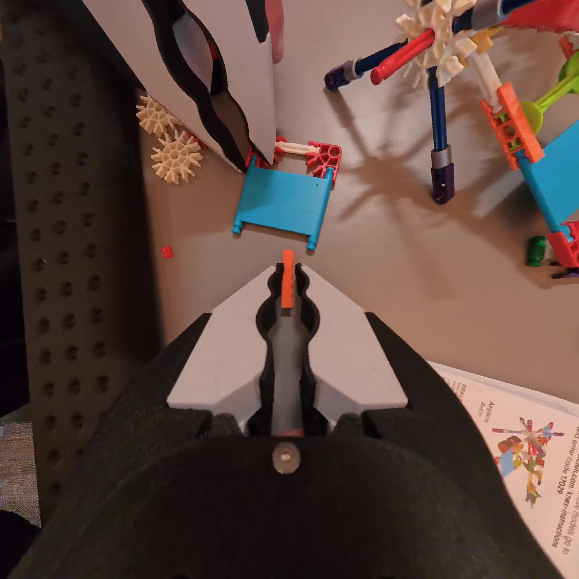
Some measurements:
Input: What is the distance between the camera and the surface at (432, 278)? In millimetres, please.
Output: Roughly 152 millimetres.
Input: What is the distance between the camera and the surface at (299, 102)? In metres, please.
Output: Roughly 0.171 metres.
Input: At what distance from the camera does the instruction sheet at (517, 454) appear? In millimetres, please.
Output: Roughly 123 millimetres.
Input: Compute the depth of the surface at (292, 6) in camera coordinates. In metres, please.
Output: Roughly 0.176 metres.
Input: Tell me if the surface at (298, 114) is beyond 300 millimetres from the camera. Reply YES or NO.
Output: NO.
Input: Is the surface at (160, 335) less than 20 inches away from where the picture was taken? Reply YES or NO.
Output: YES.
